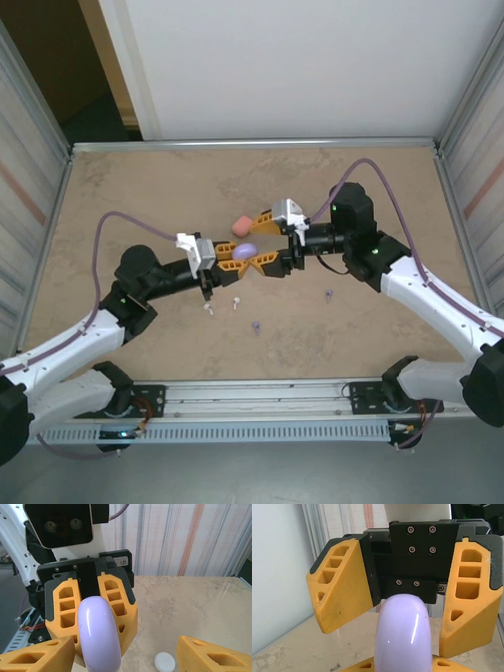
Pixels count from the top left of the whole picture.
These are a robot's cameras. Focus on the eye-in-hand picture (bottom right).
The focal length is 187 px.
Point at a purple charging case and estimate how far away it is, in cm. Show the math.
Position in the image: (403, 650)
Endpoints: (374, 653), (431, 653)
Size in pixels = 431 − 374 = 57 px
Physical size ≈ 1.9 cm
Depth = focal length × physical size ÷ size in pixels = 187 × 1.9 ÷ 57 = 6.2 cm
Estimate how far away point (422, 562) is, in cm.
14.6
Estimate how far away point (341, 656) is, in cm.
52.9
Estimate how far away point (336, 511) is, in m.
0.736
